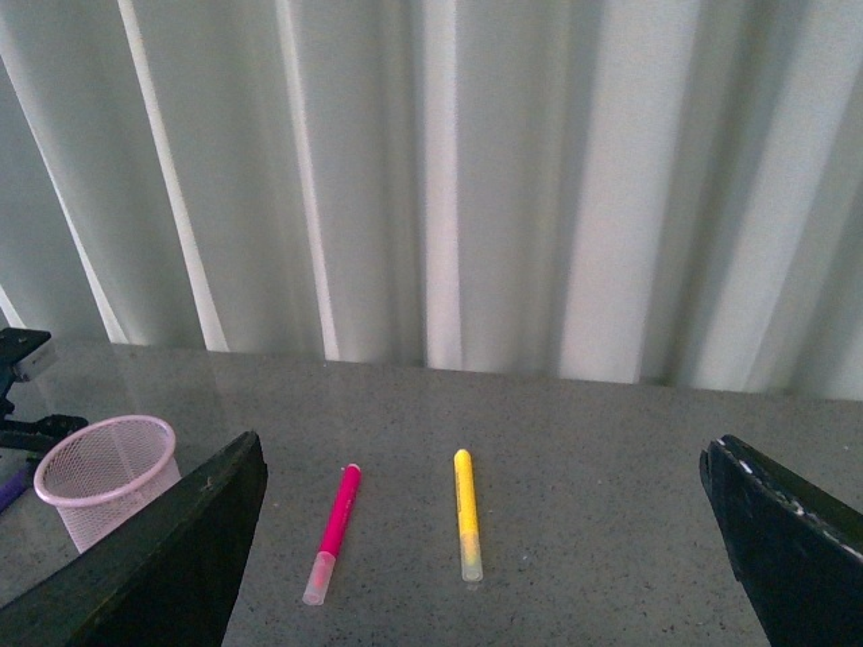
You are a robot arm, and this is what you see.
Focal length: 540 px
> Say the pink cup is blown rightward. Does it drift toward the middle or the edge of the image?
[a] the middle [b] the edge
a
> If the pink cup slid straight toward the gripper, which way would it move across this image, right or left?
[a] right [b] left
a
